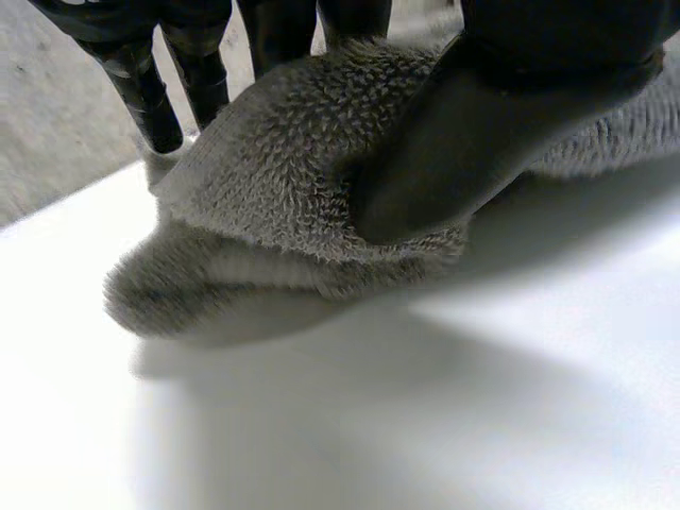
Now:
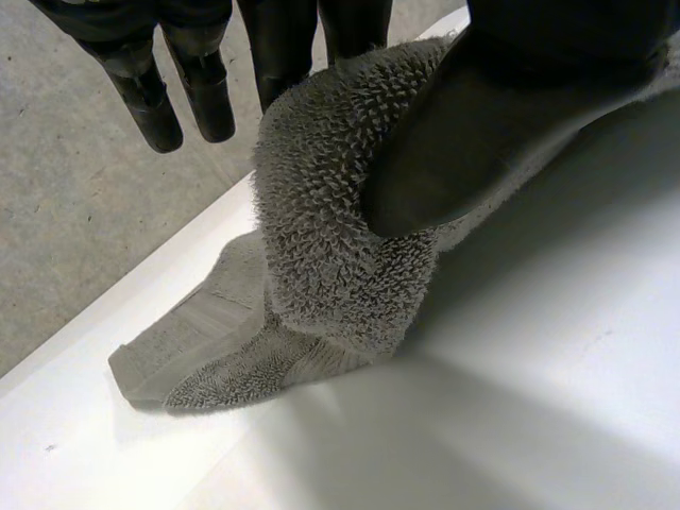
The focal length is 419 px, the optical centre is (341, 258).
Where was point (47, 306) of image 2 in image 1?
out of view
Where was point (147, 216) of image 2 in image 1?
out of view
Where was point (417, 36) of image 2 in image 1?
hidden
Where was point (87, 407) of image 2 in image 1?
out of view
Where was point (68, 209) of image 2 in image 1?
out of view
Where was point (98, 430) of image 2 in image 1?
out of view
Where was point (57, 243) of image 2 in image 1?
out of view
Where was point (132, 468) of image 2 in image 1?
out of view
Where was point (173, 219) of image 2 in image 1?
out of view
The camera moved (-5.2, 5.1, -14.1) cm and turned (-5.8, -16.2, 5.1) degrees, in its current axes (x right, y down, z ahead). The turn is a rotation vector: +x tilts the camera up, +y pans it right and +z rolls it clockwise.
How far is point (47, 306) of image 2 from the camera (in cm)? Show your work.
Same point in image 1: out of view, so can't triangulate
Depth ≈ 61.6 cm
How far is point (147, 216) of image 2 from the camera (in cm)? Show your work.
Same point in image 1: out of view, so can't triangulate
Depth ≈ 67.4 cm
